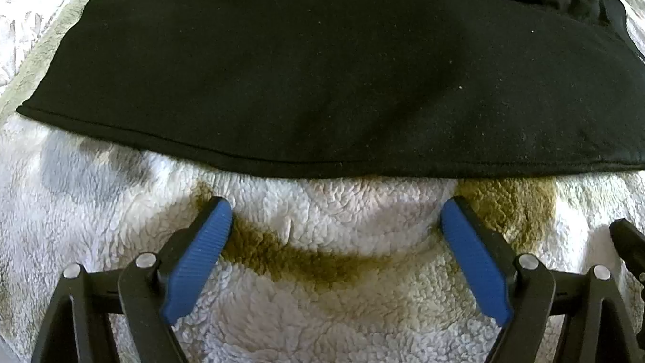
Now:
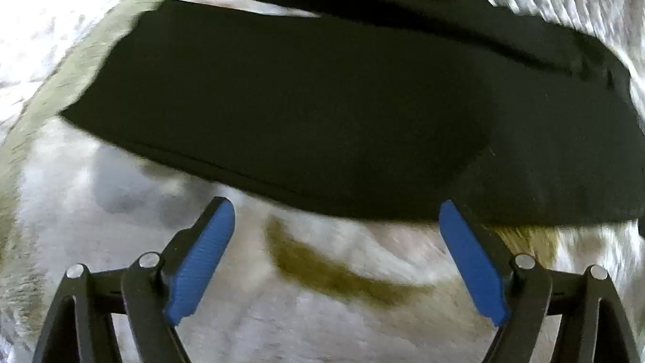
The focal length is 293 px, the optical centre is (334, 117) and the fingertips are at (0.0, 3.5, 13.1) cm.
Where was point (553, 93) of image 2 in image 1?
[541, 27]
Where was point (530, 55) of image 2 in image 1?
out of view
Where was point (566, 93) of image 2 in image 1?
[555, 29]
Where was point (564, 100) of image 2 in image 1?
[554, 35]
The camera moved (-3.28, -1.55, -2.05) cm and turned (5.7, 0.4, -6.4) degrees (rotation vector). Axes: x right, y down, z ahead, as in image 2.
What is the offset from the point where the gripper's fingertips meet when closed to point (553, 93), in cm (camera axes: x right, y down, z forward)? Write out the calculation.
In image 1: (541, 27)
Lens distortion: too large to triangulate
Depth ≈ 22.4 cm
Right of the camera ≈ 21.1 cm
Down from the camera ≈ -2.3 cm
Offset = (right, down, depth) - fingertips = (21.1, -2.3, 22.4) - (0.0, 3.5, 13.1) = (21.1, -5.8, 9.3) cm
Is that point where the fingertips would close? no
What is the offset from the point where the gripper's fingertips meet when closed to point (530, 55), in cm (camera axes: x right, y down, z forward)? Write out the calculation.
In image 1: out of view, so can't triangulate
Depth ≈ 25.5 cm
Right of the camera ≈ 20.6 cm
Down from the camera ≈ -6.6 cm
Offset = (right, down, depth) - fingertips = (20.6, -6.6, 25.5) - (0.0, 3.5, 13.1) = (20.6, -10.1, 12.4) cm
Is that point where the fingertips would close? no
